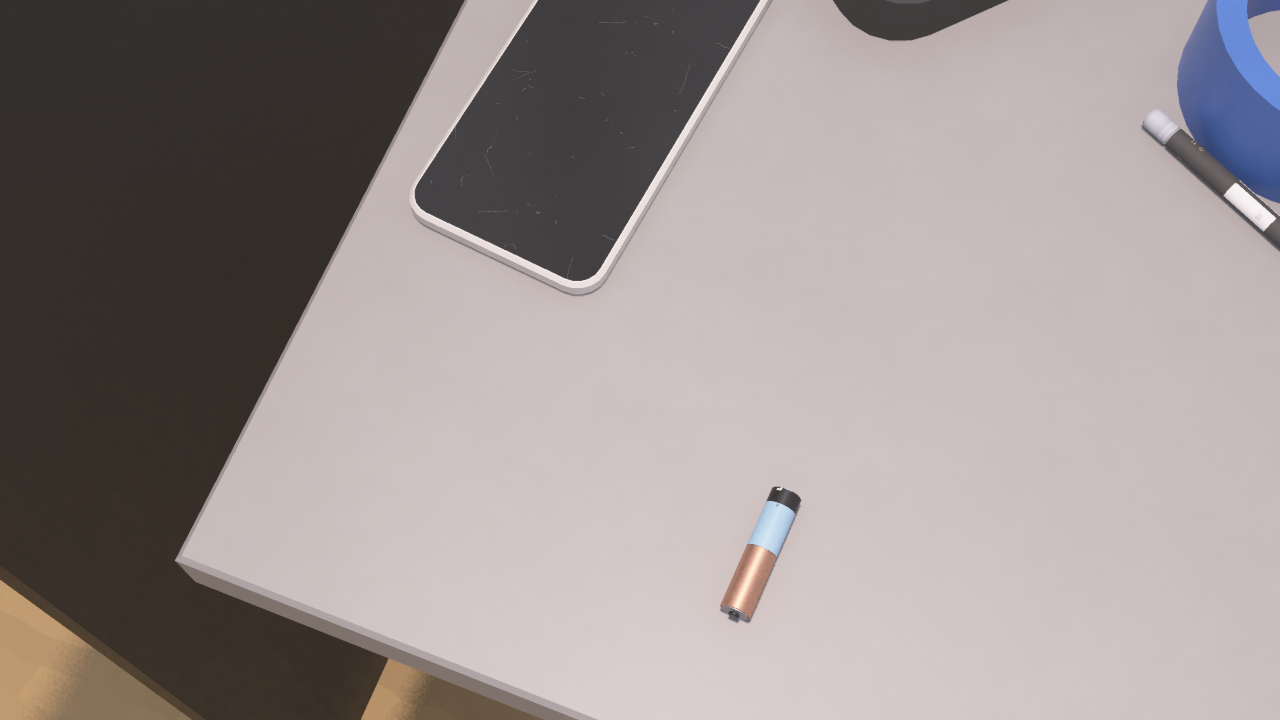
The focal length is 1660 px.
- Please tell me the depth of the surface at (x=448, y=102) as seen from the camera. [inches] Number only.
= 24.2
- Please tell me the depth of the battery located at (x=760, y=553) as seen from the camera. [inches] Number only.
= 21.0
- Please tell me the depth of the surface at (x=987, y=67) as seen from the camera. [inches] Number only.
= 24.3
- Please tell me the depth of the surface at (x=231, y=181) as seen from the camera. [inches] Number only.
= 29.3
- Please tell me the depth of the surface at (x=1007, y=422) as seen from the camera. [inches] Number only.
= 22.1
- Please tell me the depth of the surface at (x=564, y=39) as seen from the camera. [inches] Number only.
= 24.2
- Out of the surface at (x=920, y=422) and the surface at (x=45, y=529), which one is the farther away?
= surface at (x=45, y=529)
